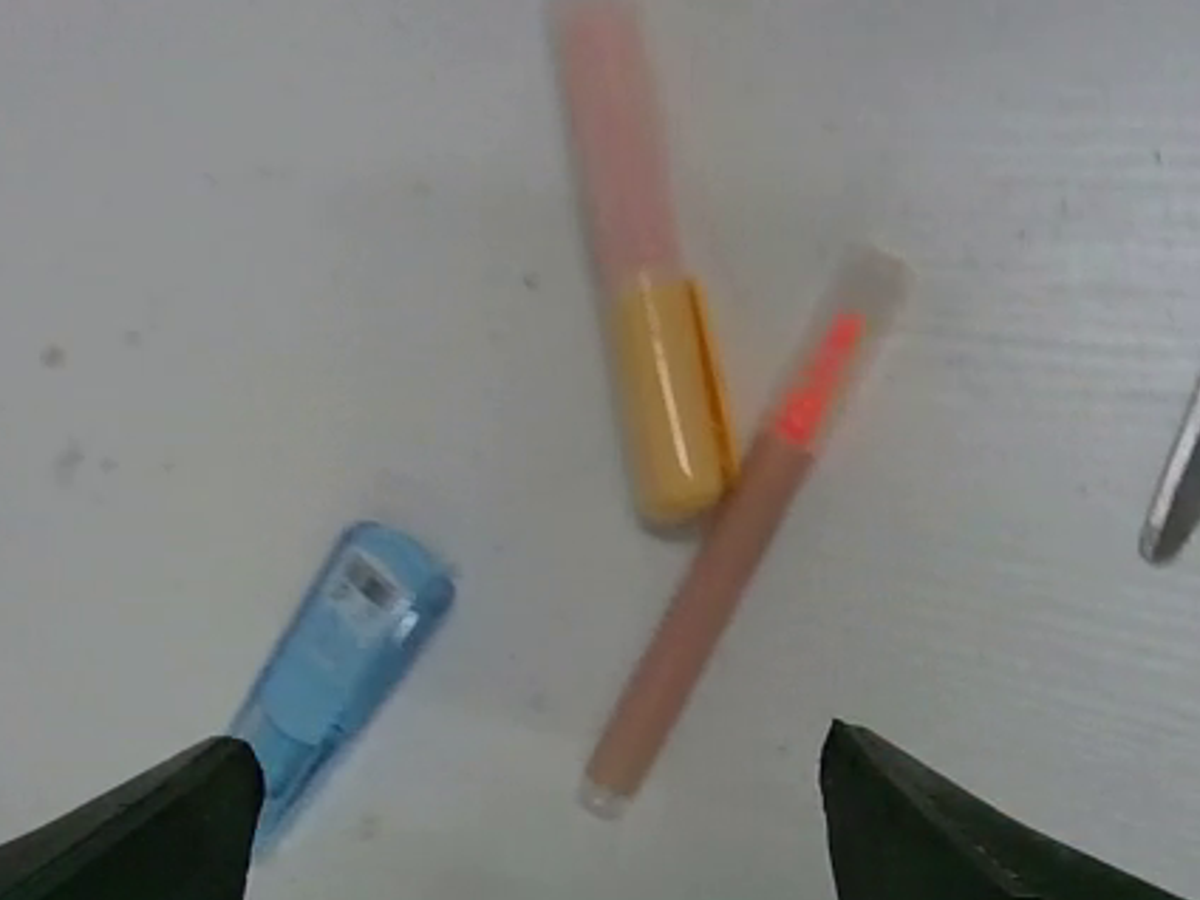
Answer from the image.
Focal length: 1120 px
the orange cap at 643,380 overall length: 4.6 cm
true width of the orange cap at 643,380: 2.1 cm
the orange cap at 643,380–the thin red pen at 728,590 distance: 4.3 cm
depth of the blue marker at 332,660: 23.5 cm
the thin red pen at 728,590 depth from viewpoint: 21.6 cm
